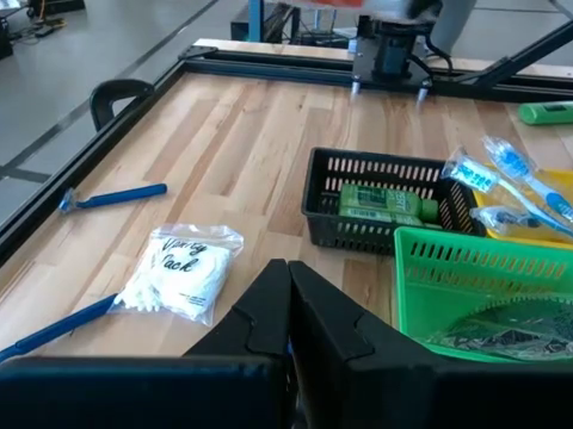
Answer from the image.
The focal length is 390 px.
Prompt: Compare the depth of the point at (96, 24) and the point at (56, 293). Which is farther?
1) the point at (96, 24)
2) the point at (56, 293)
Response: 1) the point at (96, 24)

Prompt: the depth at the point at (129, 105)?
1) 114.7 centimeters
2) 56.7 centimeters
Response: 2) 56.7 centimeters

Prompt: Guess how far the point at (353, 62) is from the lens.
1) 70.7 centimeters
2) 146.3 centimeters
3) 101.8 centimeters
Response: 1) 70.7 centimeters

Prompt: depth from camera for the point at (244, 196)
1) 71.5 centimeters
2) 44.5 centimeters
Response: 2) 44.5 centimeters

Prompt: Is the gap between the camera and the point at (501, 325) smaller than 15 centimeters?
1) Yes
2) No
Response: 2) No

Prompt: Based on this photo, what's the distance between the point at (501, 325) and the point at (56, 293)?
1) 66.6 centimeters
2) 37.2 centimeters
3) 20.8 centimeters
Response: 2) 37.2 centimeters

